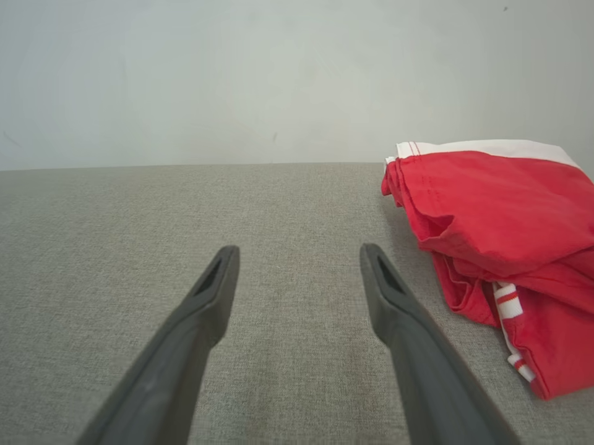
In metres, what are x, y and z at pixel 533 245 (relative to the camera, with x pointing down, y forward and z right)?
(0.012, 0.154, 0.125)

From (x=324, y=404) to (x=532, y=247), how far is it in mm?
136

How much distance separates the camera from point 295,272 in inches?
8.94

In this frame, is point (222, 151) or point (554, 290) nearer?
point (554, 290)

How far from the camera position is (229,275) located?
3.70 inches

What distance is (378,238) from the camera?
255 mm

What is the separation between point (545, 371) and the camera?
146 millimetres

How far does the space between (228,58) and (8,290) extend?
435 mm

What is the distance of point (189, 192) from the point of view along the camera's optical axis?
1.127 feet

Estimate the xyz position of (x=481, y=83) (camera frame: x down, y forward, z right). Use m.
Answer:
(-0.231, 0.484, 0.305)

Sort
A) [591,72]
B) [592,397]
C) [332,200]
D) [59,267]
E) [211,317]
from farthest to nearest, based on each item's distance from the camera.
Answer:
[591,72] > [332,200] > [59,267] > [592,397] > [211,317]

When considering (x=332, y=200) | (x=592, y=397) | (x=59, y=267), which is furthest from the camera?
(x=332, y=200)

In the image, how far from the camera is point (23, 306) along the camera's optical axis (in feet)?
0.71

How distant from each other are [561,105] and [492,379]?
1.816 ft

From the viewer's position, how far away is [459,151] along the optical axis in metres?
0.25

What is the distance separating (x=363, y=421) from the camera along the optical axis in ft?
0.49

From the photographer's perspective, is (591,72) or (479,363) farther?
(591,72)

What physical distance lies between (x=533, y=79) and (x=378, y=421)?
0.58 metres

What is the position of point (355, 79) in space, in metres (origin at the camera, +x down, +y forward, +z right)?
(-0.238, 0.501, 0.098)

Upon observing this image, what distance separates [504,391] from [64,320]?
0.27 meters

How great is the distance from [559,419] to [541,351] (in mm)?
33

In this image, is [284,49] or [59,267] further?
[284,49]

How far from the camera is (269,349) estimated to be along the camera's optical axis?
0.18 metres
